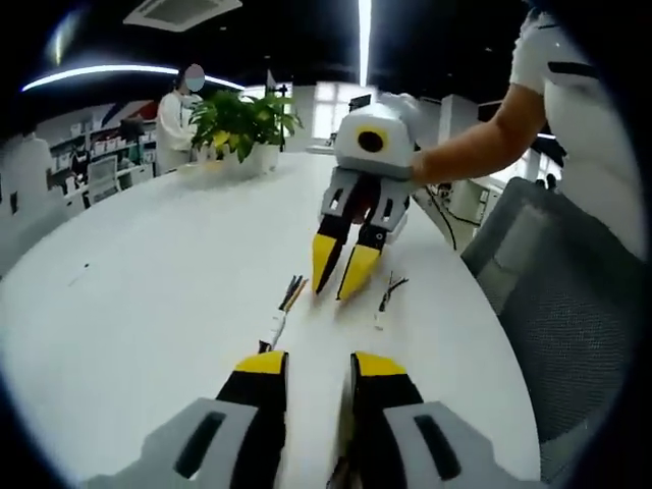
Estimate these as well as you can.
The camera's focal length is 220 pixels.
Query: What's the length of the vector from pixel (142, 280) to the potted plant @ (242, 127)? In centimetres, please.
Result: 53.7 cm
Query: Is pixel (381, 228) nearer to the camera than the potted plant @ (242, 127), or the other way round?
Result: pixel (381, 228)
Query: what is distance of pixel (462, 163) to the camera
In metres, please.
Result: 0.257 m
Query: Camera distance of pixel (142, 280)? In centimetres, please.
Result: 18.9 cm
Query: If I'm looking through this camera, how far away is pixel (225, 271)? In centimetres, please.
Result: 22.7 cm
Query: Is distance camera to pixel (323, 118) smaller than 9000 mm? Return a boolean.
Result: true
